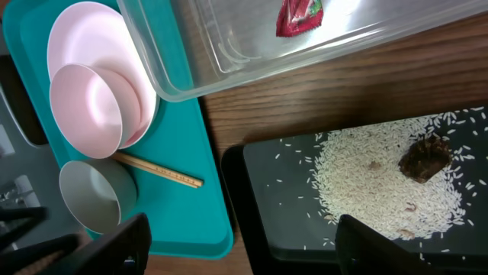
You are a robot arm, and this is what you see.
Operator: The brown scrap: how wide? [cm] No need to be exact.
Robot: 3 centimetres.
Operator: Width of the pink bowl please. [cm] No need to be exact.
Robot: 12 centimetres.
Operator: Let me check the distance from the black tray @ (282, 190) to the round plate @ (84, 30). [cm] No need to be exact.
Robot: 32 centimetres.
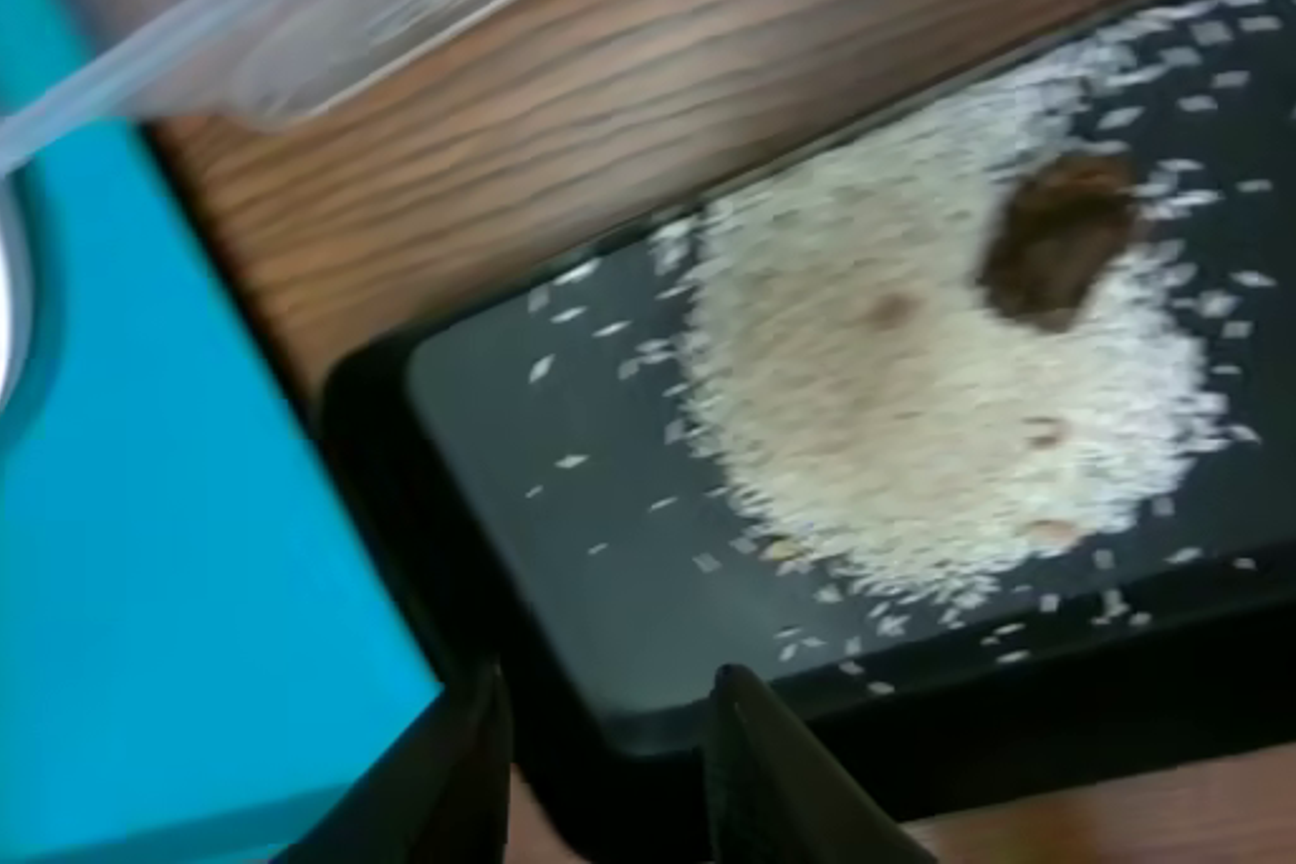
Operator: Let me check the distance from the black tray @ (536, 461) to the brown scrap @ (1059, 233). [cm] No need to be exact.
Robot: 15 centimetres.
